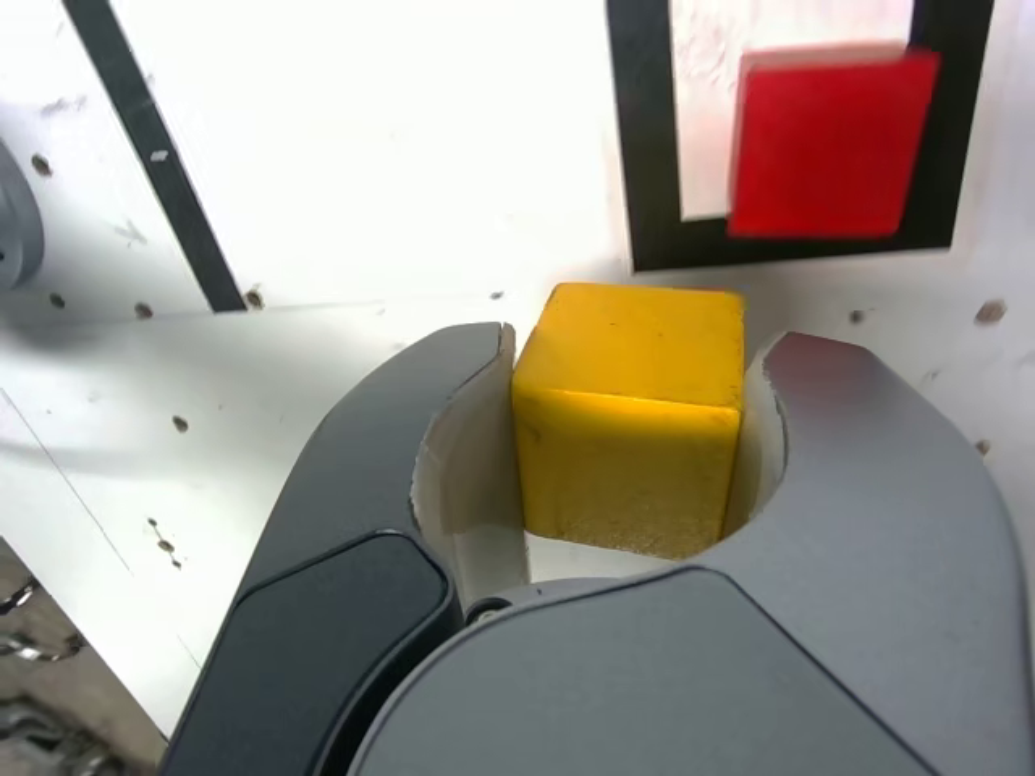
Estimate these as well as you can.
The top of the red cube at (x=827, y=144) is 1.6 inches above the table.
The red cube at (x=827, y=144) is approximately 1.6 inches in width.
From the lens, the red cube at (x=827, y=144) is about 5.9 inches away.
